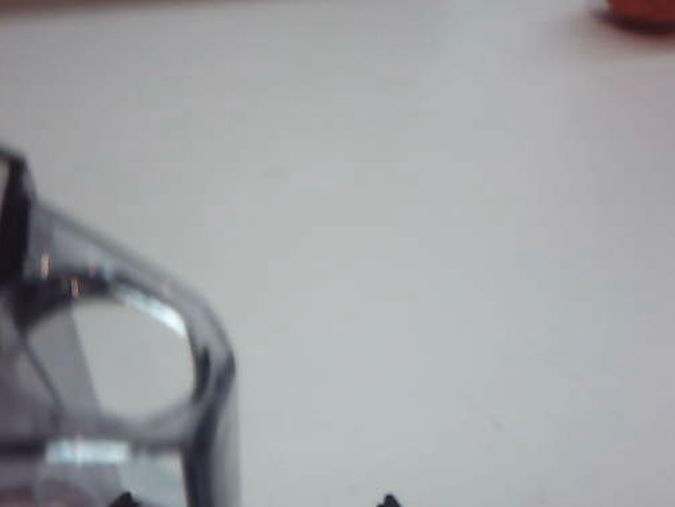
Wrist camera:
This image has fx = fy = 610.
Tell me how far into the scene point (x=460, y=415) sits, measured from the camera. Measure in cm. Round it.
About 18 centimeters from the camera.
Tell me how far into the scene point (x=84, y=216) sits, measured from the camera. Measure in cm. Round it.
About 26 centimeters from the camera.
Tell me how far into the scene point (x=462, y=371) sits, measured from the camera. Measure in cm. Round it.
About 20 centimeters from the camera.
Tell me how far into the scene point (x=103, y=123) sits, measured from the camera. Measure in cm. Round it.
About 31 centimeters from the camera.
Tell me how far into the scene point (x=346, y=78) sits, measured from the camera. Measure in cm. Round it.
About 36 centimeters from the camera.
